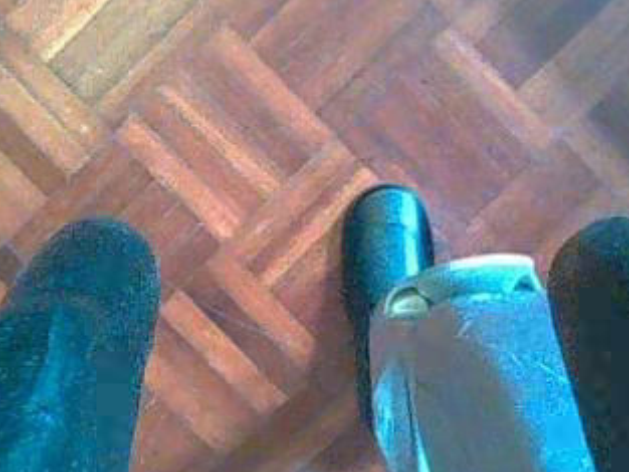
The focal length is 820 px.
(1) Checking: how far is the spot at pixel (214, 392) from the spot at pixel (346, 21)? I need it in cm.
Solution: 31.4 centimetres.
(2) How far off is the spot at pixel (252, 37) from whoever took this picture? I need it in cm.
Solution: 63.5 centimetres.
(3) Distance of the spot at pixel (340, 217) from the lens? I need it in cm.
Solution: 64.9 centimetres.
(4) Say the depth of the spot at pixel (310, 432). I need it in cm.
Solution: 65.6 centimetres.
(5) Determine whether the spot at pixel (93, 7) is located at a distance greater than 90 centimetres from the camera.
Solution: No.
(6) At what distance from the camera does the spot at pixel (214, 392) appear? I need it in cm.
Solution: 65.6 centimetres.
(7) Quick check: how far is the spot at pixel (340, 217) from the spot at pixel (183, 412)? I need it in cm.
Solution: 20.2 centimetres.
